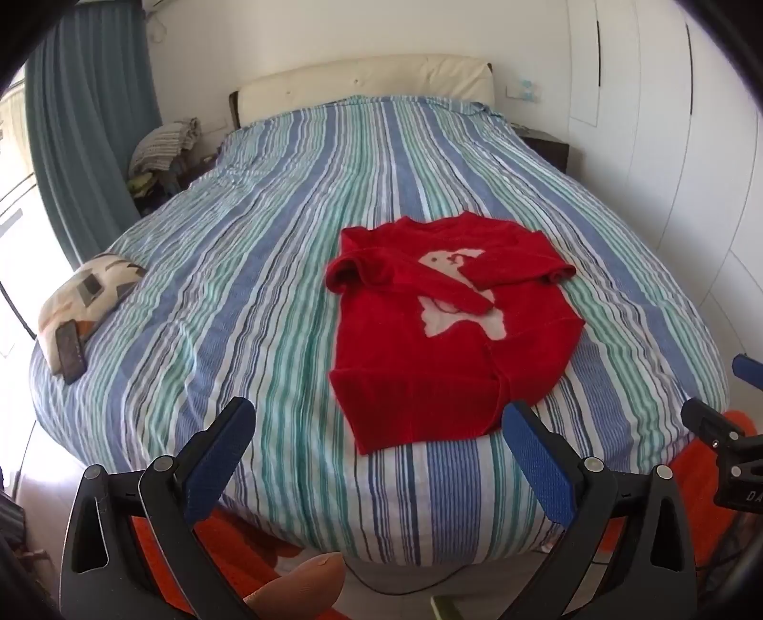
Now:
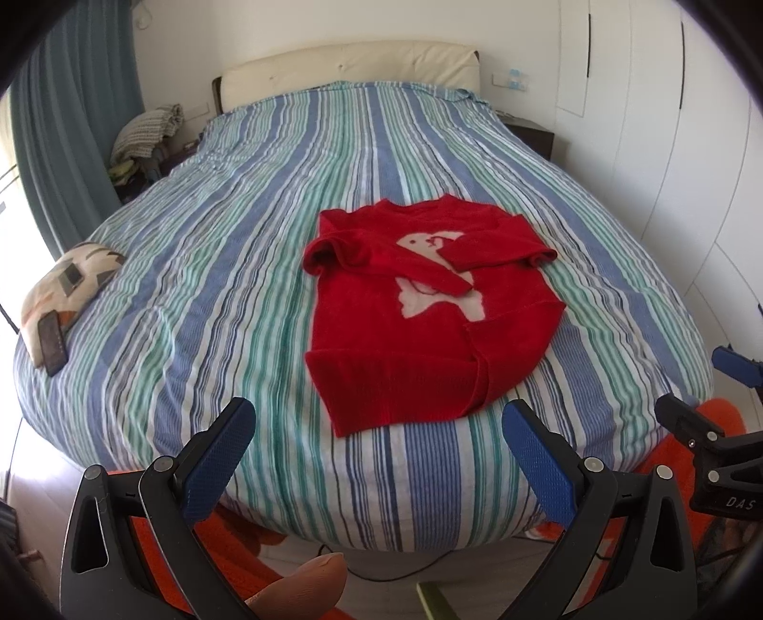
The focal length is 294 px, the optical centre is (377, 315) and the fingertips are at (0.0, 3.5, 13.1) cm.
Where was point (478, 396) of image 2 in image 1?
[499, 414]
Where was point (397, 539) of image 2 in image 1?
[416, 553]
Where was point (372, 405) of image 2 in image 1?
[395, 424]
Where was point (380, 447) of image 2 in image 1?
[402, 465]
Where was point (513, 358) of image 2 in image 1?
[533, 376]
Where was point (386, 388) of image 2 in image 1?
[409, 407]
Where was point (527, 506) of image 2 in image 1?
[544, 521]
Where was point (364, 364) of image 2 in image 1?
[387, 383]
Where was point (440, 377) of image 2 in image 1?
[463, 396]
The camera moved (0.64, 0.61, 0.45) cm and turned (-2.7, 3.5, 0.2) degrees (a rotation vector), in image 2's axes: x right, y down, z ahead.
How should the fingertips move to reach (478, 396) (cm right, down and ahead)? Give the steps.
In image 1: (499, 414)
Lens distortion: too large to triangulate
Depth by eye: about 27.4 cm
Right of the camera: about 10.2 cm
Down from the camera: about 8.1 cm
Offset = (right, down, depth) - fingertips = (10.2, 8.1, 27.4) - (0.0, 3.5, 13.1) = (10.2, 4.6, 14.3) cm
Between the fingers? no
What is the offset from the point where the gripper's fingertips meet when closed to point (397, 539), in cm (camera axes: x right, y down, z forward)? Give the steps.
In image 1: (416, 553)
Lens distortion: too large to triangulate
Depth by eye: about 25.8 cm
Right of the camera: about 2.3 cm
Down from the camera: about 25.0 cm
Offset = (right, down, depth) - fingertips = (2.3, 25.0, 25.8) - (0.0, 3.5, 13.1) = (2.3, 21.5, 12.7) cm
Between the fingers? no
